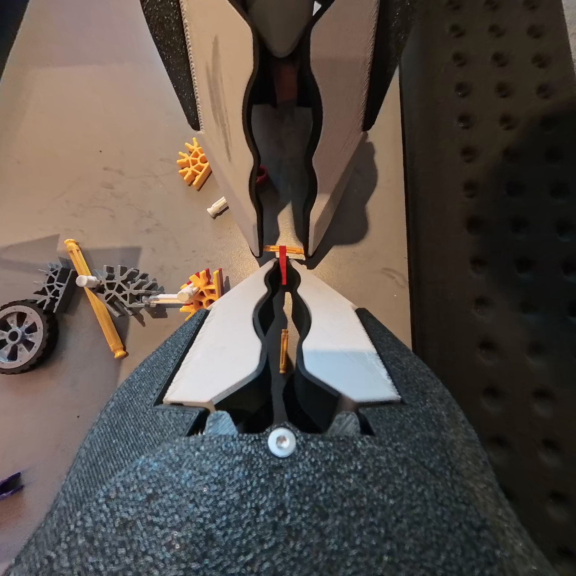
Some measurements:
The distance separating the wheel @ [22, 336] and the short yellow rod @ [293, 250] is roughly 18 centimeters.
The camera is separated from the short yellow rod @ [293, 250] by 14 centimeters.
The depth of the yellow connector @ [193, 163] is 17 centimeters.
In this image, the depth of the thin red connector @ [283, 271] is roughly 13 centimeters.
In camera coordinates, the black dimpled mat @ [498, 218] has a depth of 13 centimeters.
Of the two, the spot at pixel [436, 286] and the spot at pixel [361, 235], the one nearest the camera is the spot at pixel [436, 286].
